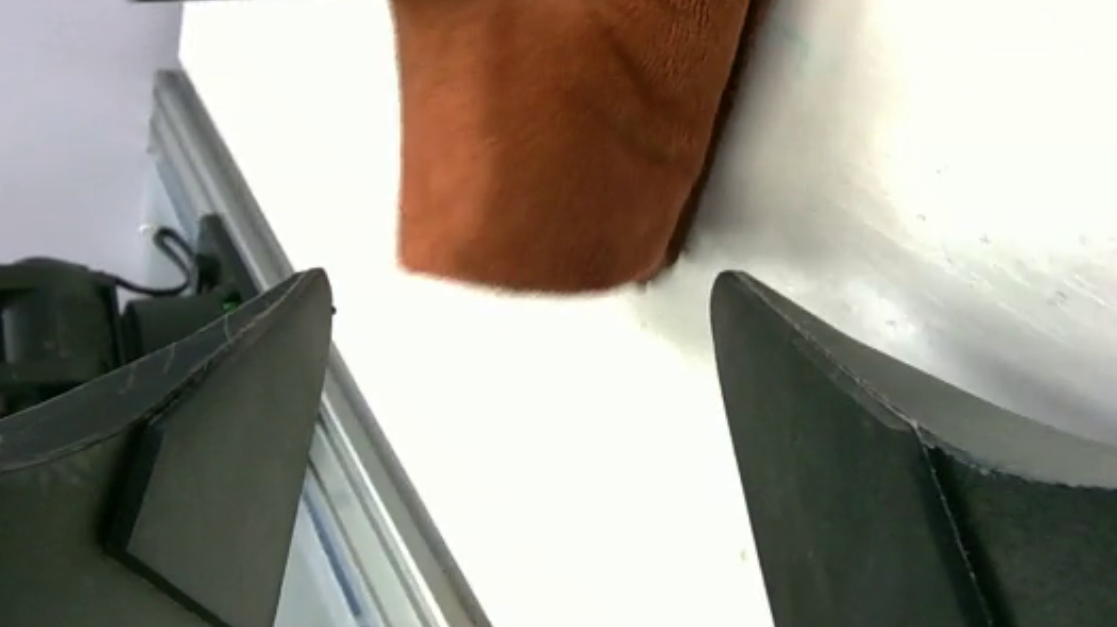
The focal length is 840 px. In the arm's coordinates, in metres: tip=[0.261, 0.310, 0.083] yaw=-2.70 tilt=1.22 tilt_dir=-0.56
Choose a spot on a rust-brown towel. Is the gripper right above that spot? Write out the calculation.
Rust-brown towel: at (564, 103)
Spot straight below the gripper: (783, 278)
Error right in the image ≈ -0.004 m
Error up in the image ≈ 0.035 m
Image right, in the arm's axes = (cos(yaw), sin(yaw)) = (cos(-2.70), sin(-2.70)) = (-0.904, -0.427)
Image up, in the arm's axes = (-sin(yaw), cos(yaw)) = (0.427, -0.904)
Move = error right * image right + error up * image up = -0.004 * (-0.904, -0.427) + 0.035 * (0.427, -0.904) = (0.019, -0.030) m
Target = tip + move = (0.261, 0.310) + (0.019, -0.030) = (0.280, 0.280) m
Distance to move = sqrt(0.019^2 + (-0.030)^2) = 0.036 m
Lined up (within 0.02 m)? 0.036 >= 0.02, so no
